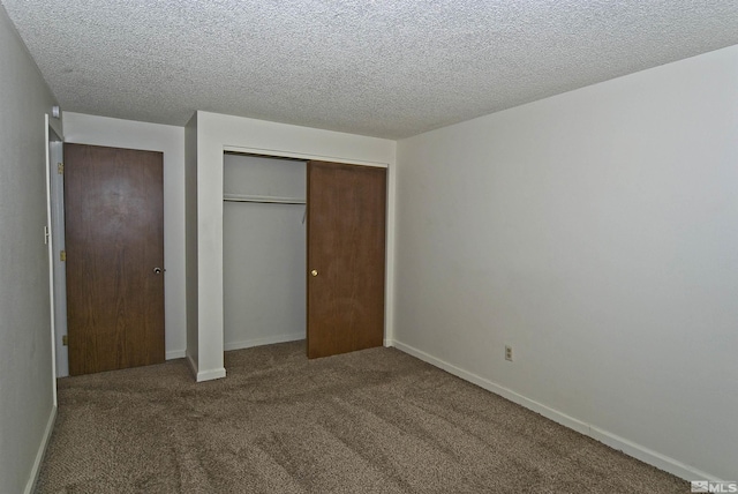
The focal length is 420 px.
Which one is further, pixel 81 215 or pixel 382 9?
pixel 81 215

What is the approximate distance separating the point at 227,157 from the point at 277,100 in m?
1.52

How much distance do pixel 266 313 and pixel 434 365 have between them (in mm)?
2023

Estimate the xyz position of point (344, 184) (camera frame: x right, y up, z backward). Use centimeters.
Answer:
(-27, 68, -453)

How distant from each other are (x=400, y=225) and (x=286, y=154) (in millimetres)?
1502

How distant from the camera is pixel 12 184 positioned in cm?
200

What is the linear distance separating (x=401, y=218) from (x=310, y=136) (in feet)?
4.43

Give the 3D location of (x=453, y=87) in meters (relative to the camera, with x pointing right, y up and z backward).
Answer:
(0.58, 1.10, -2.89)

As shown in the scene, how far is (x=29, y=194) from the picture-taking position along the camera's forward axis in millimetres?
2357

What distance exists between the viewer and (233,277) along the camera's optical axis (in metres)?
4.70

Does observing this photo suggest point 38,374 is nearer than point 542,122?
Yes

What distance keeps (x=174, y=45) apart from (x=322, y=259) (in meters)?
2.56

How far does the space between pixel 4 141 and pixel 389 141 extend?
353cm

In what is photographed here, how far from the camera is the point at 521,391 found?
11.1 feet

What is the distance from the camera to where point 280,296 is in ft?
16.5

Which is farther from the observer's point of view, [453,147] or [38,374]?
[453,147]

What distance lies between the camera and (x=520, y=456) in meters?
2.61

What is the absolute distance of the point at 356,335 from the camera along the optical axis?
15.5 feet

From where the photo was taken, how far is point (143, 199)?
162 inches

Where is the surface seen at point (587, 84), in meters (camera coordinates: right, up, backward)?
(1.47, 1.09, -2.83)

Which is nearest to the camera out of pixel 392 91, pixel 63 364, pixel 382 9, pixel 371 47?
pixel 382 9

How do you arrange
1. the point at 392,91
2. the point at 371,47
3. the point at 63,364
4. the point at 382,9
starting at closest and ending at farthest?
1. the point at 382,9
2. the point at 371,47
3. the point at 392,91
4. the point at 63,364

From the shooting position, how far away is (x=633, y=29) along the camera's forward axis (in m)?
2.01
